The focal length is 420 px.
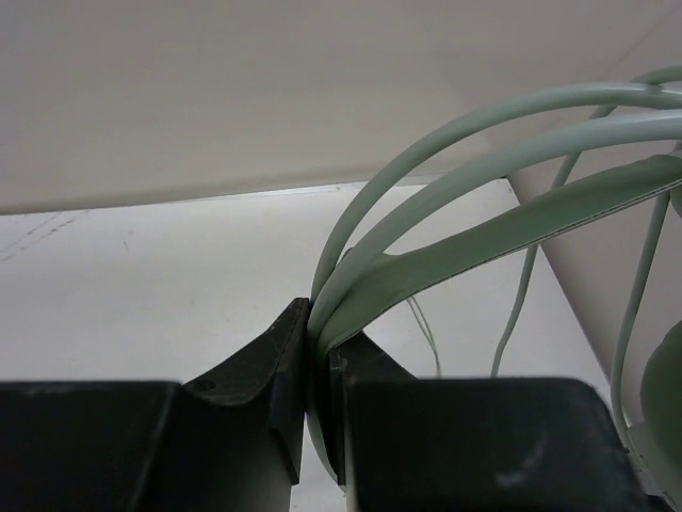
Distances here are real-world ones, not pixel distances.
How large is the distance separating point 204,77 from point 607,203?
0.497 metres

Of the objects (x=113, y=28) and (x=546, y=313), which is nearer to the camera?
(x=113, y=28)

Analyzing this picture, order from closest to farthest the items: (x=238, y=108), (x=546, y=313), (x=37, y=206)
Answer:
(x=238, y=108)
(x=37, y=206)
(x=546, y=313)

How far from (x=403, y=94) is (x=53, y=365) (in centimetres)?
60.7

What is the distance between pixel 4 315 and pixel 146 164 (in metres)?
0.265

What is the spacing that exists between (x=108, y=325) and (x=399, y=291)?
57.8 cm

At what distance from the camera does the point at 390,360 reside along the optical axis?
0.295ft

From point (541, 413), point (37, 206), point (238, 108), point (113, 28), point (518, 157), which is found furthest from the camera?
point (37, 206)

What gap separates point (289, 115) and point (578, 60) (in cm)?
49.1

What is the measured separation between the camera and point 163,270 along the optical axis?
0.620 metres

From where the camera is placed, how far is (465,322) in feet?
2.472

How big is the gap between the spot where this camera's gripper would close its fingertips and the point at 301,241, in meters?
0.571

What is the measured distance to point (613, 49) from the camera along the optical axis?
0.685 m

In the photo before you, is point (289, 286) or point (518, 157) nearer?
point (518, 157)

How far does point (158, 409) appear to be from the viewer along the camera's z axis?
0.104 feet

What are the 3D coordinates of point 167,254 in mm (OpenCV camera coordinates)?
(-267, -12, 632)

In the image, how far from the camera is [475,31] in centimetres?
55.3

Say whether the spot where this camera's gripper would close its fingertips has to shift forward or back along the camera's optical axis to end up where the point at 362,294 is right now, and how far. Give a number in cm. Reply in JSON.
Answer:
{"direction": "back", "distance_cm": 4.5}

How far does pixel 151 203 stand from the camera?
2.161 feet

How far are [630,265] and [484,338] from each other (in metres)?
0.311

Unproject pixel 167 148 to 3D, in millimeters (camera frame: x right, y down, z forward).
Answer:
(-244, -157, 574)

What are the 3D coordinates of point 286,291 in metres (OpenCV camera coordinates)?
(-0.092, 0.048, 0.669)

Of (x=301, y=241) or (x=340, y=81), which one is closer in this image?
(x=340, y=81)

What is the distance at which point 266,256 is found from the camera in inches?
26.90

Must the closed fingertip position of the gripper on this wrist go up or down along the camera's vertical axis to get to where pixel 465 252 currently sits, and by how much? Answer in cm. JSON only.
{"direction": "up", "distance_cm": 1.8}

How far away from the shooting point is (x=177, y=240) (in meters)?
0.645

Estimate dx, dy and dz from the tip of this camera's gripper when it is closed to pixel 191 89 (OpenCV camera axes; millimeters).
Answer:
(-176, -222, 345)
